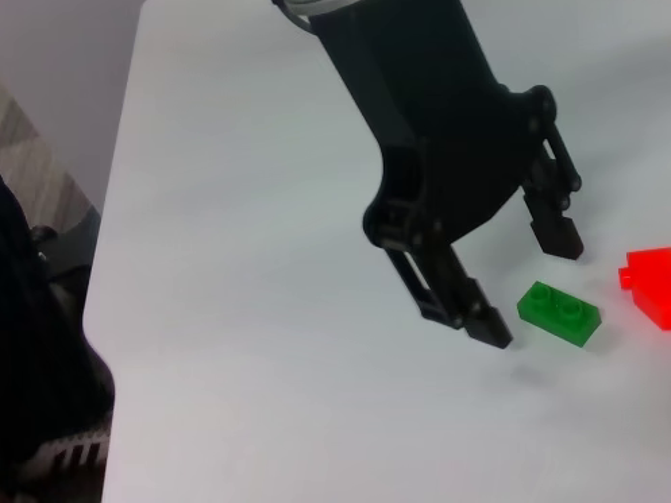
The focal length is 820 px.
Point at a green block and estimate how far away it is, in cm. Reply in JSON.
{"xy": [559, 313], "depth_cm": 33.5}
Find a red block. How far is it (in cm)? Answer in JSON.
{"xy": [655, 286], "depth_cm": 32.7}
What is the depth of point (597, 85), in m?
0.458
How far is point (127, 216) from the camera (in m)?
0.479
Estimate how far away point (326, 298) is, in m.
0.388
